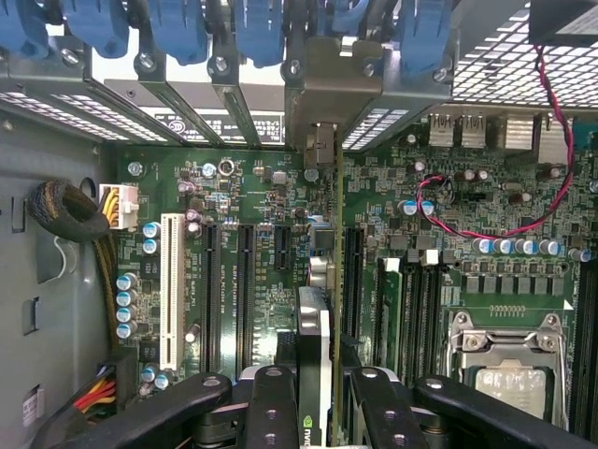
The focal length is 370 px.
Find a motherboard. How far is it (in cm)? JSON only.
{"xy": [235, 229], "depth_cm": 21.2}
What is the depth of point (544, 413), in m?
0.22
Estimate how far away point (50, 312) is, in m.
0.17
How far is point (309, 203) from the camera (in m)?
0.21
